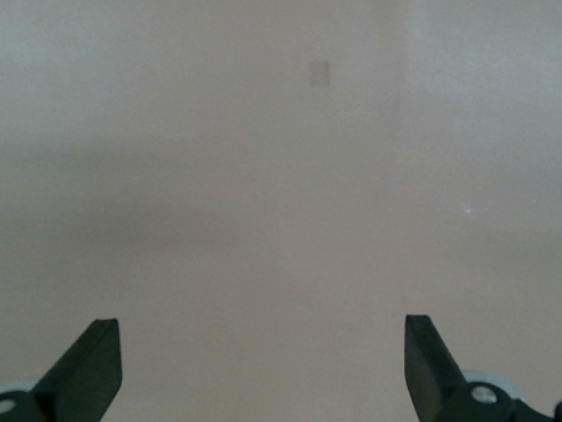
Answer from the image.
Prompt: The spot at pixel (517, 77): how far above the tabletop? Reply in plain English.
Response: Its height is 0.0 centimeters.

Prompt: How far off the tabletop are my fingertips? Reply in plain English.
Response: I'd estimate 40.9 centimeters.

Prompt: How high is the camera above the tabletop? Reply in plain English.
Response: The camera is at 56.6 centimeters.

